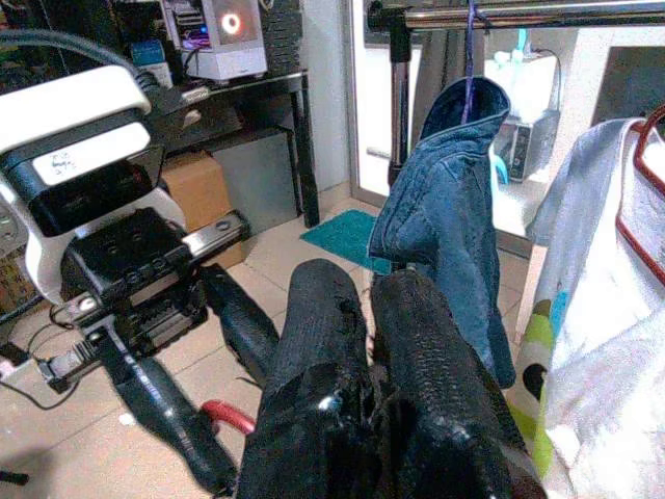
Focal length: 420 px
The surface at [154, 408] lies at a distance from the surface at [615, 22] of about 36.8 cm.
Measured from the camera, the surface at [636, 348] is 30.9 cm away.
Looking through the camera, the surface at [407, 475] is about 6.2 cm away.
Of the surface at [154, 408] and the surface at [213, 25], the one in front from the camera's view is the surface at [154, 408].
The real-world distance between the surface at [636, 348] and the surface at [72, 304] is approximately 36.2 cm.
The straight-line distance between the surface at [610, 258] and the surface at [213, 25] is 132.2 cm.
The range offset of the surface at [615, 22] beyond the surface at [72, 304] is 12.5 cm.
